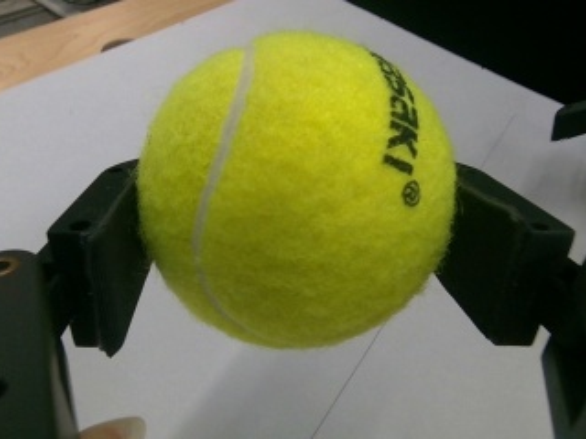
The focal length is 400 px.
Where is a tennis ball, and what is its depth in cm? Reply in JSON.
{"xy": [297, 167], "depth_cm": 6.7}
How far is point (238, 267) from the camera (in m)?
0.074
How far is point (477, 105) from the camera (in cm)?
37.7
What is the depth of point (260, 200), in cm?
6.8
